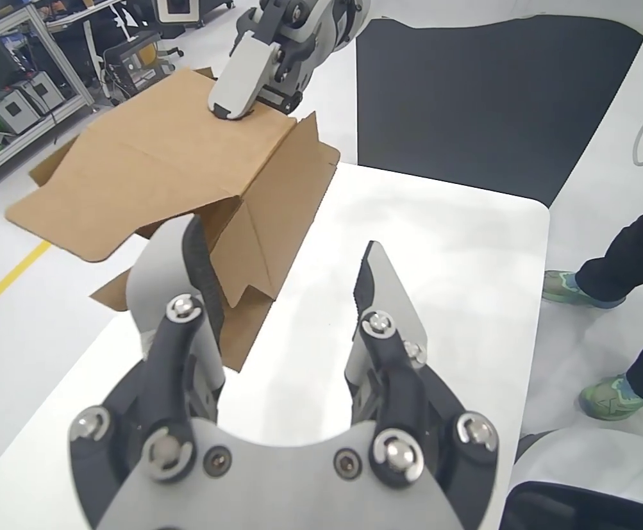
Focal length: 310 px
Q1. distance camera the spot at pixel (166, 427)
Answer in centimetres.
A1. 6.3 centimetres.

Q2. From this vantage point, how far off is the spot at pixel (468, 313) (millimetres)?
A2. 453 millimetres.

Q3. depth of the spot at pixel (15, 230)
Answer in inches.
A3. 67.0 inches.

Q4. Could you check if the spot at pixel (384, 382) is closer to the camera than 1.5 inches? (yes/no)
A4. No.

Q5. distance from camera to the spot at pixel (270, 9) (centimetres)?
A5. 17.7 centimetres.

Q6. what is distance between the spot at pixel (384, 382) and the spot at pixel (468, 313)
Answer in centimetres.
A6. 42.0 centimetres.

